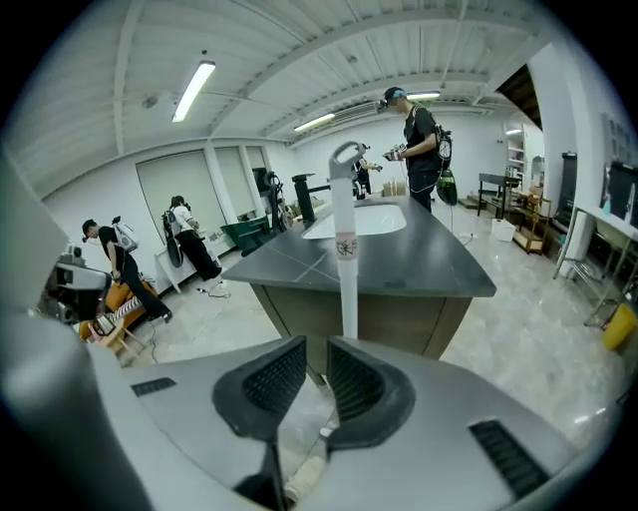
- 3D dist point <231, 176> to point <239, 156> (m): 0.63
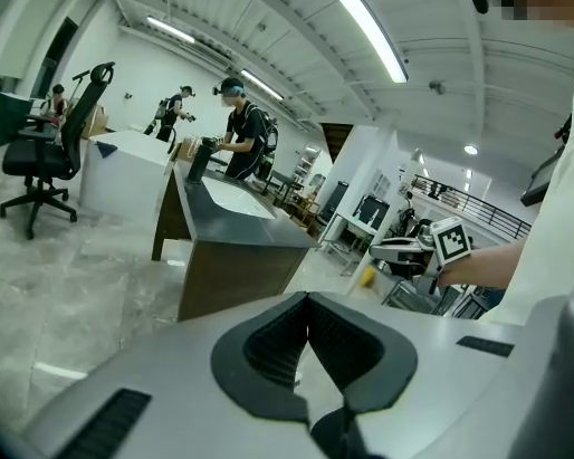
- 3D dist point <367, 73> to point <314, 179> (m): 2.98
